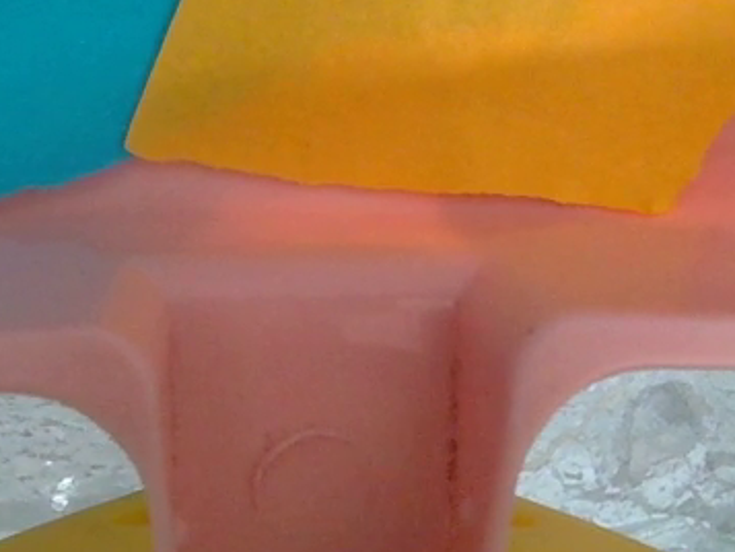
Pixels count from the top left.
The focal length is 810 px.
Depth estimate for pixel (x=192, y=231), please. Answer in millimeters. A rough figure will do.
Answer: Roughly 70 millimetres from the viewpoint.
Estimate the camera's range to pixel (x=721, y=25). Answer in millimeters. A rough figure will do.
Answer: It's about 83 millimetres away.
Need depth of pixel (x=229, y=334) from the camera. Answer in millimeters. A rough figure will do.
Answer: The depth is 60 millimetres.
please estimate depth for pixel (x=108, y=546)
Answer in millimeters. A rough figure will do.
Answer: About 74 millimetres.
how far is it pixel (x=342, y=23) to pixel (x=721, y=25)
Answer in millimeters. A rough figure will do.
Answer: Around 39 millimetres.
how far away is pixel (x=342, y=23) from the camera in this shot
Answer in millimeters. A rough figure will do.
Answer: Looks like 77 millimetres.
